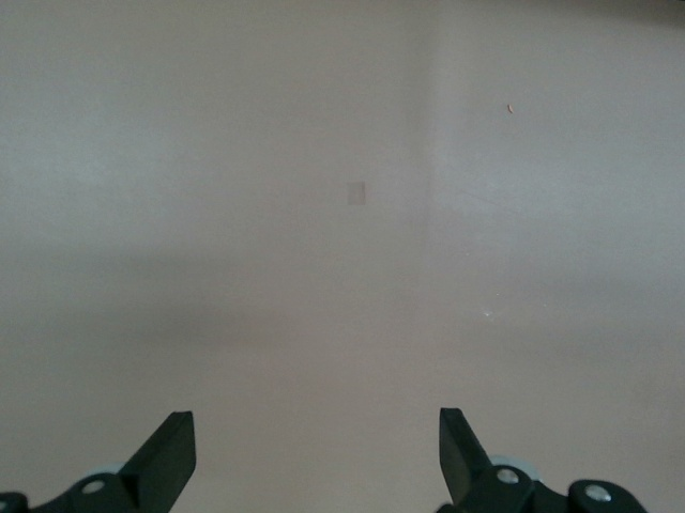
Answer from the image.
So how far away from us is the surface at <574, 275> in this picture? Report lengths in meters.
0.576 meters.
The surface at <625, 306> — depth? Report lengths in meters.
0.587 meters.
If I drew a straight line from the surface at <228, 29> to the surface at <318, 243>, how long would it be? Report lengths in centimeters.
28.9 centimeters.
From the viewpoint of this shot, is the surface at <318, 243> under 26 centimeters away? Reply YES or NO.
NO.
